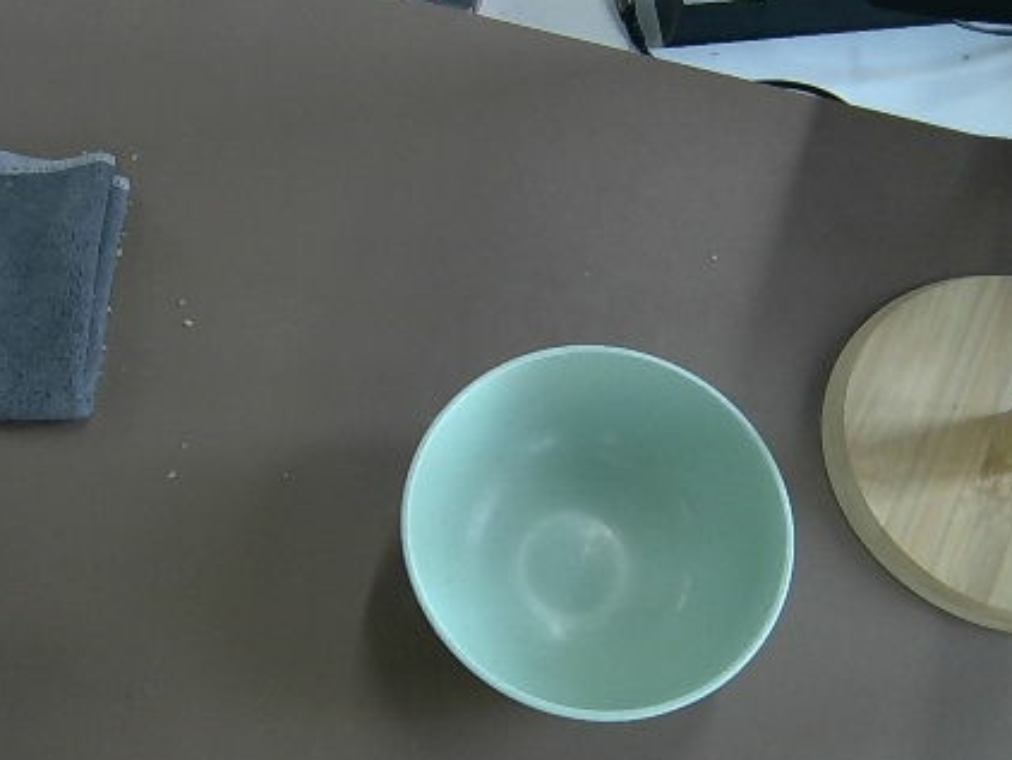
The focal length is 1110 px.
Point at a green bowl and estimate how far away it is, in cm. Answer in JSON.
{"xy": [595, 509], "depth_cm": 43.0}
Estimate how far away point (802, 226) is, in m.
0.49
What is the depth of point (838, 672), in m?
0.42
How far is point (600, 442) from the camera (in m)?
0.42
